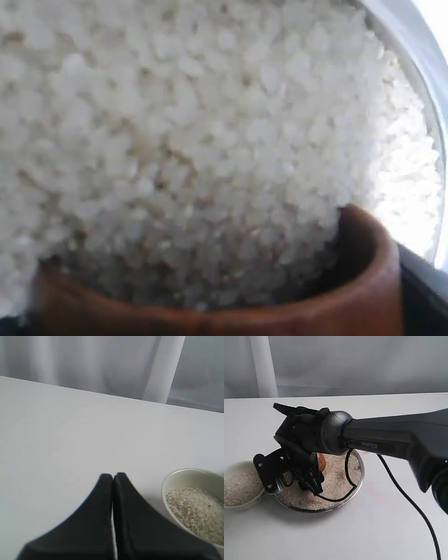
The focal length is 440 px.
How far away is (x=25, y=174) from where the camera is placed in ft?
0.245

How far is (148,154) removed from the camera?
0.083 meters

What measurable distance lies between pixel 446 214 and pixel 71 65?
13.9 cm

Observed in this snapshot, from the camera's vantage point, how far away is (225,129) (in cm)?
9.1

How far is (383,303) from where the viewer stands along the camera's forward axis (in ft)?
0.267

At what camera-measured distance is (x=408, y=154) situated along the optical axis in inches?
5.53

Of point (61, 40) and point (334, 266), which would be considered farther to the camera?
point (334, 266)

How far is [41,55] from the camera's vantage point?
0.072m

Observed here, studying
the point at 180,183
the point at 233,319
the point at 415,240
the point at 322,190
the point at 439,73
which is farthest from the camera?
the point at 415,240

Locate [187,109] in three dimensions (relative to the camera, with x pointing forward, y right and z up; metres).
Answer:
(0.086, -0.007, 0.011)

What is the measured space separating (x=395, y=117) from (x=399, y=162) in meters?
0.017

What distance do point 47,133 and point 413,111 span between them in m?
0.104

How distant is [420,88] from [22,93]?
0.108 meters

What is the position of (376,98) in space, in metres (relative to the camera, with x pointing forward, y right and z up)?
(0.122, 0.041, 0.019)

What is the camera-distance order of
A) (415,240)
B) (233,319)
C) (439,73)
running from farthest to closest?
1. (415,240)
2. (439,73)
3. (233,319)

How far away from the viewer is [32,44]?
72mm

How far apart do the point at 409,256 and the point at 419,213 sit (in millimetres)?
65

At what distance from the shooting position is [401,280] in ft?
0.299

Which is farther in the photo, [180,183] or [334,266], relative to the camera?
[334,266]

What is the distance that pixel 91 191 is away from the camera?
0.080 metres

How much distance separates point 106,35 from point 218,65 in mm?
23

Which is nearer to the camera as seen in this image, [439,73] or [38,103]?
[38,103]

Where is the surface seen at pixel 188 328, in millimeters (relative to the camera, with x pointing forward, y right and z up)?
(64, -5, -23)
